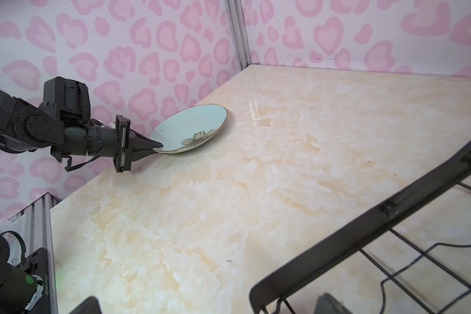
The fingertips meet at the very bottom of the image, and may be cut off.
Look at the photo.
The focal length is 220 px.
lateral gap from the gripper to the dish rack seen at column 385, row 207 (cm; positive means right):
16.3
tool tip to the dish rack seen at column 385, row 207 along axis (cm):
10.3
